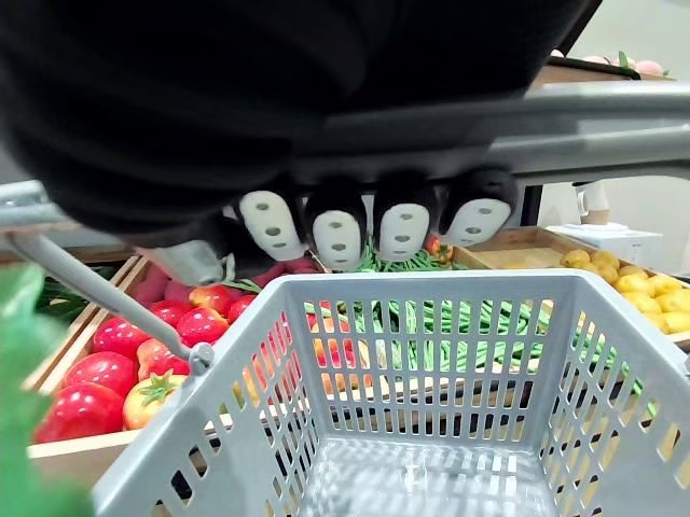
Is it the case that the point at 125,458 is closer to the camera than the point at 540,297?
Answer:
yes
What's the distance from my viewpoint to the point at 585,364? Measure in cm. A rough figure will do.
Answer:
~26 cm
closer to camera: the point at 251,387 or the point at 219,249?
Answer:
the point at 219,249
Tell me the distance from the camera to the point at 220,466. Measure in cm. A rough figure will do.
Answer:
~18 cm
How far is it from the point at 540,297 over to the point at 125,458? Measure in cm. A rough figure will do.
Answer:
~31 cm
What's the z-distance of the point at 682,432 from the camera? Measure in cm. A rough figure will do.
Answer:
~15 cm
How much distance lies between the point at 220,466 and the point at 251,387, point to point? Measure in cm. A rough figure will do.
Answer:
~6 cm
